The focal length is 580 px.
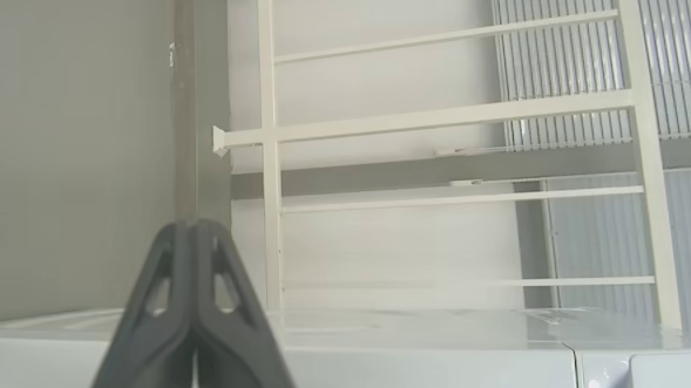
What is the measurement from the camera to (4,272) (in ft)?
2.249

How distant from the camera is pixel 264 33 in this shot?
1305mm

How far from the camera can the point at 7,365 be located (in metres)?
0.532

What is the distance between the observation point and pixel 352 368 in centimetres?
51.5

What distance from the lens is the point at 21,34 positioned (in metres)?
0.733

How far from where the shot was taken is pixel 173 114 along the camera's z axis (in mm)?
1211

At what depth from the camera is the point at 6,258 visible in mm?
690
